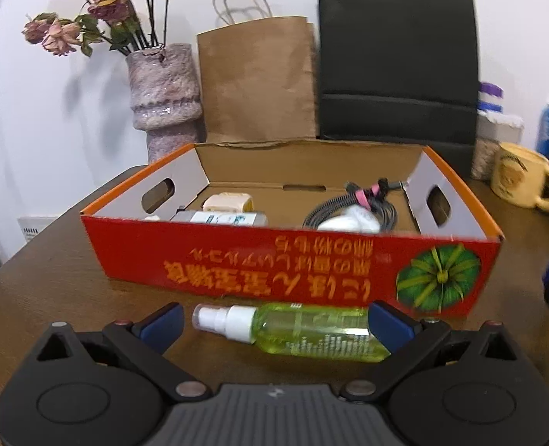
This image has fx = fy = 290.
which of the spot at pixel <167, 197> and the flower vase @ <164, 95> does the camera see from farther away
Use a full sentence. For the spot at pixel <167, 197> versus the flower vase @ <164, 95>, the deeper object is the flower vase @ <164, 95>.
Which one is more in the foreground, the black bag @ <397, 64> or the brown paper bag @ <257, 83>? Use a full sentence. Of the black bag @ <397, 64> and the brown paper bag @ <257, 83>, the camera is closer to the black bag.
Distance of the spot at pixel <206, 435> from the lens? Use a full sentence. The estimated depth of the spot at pixel <206, 435> from the camera is 1.7 in.
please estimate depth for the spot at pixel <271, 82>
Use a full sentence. The camera sees the spot at pixel <271, 82> at a depth of 17.4 in.
